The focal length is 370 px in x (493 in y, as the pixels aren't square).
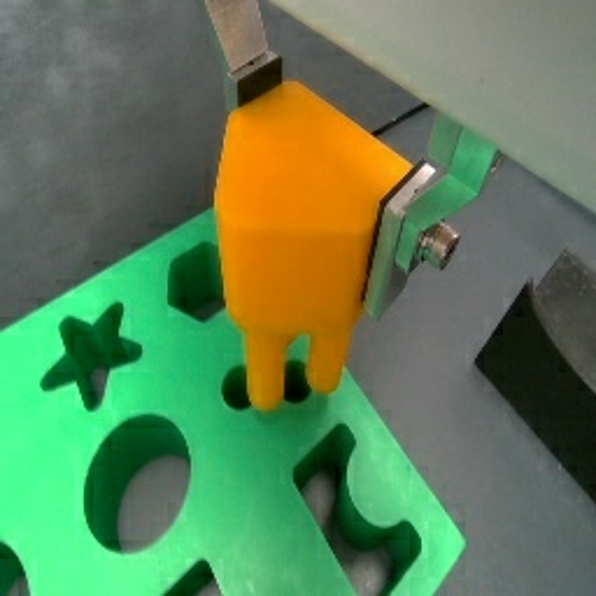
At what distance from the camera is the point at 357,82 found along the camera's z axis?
39.3 centimetres

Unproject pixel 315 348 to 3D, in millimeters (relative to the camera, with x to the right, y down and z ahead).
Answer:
(11, 17, 171)

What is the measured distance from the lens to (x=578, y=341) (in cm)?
29.1

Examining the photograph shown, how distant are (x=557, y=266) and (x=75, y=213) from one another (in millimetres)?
392

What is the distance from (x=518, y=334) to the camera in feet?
0.81

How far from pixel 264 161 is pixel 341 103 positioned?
0.969ft

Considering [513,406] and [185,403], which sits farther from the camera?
[513,406]

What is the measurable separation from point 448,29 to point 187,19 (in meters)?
0.31

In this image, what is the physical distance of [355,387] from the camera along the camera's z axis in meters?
0.22

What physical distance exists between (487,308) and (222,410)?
0.779ft

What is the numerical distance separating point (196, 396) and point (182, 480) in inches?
2.06

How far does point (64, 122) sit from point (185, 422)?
203 mm

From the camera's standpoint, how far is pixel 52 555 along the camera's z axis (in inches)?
6.65

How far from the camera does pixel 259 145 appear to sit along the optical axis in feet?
0.42

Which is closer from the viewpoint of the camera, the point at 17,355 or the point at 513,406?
the point at 17,355

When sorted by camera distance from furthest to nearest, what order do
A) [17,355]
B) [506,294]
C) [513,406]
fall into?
[506,294], [513,406], [17,355]

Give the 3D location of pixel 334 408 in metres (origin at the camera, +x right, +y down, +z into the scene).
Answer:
(0.025, 0.047, 0.210)

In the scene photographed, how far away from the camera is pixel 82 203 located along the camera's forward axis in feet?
0.94

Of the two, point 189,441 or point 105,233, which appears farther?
point 105,233

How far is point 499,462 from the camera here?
0.823ft

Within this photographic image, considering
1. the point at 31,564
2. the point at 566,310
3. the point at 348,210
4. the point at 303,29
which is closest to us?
the point at 348,210

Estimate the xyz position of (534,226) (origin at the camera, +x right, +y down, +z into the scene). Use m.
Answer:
(0.244, -0.055, 0.362)

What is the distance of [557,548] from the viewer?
0.746ft
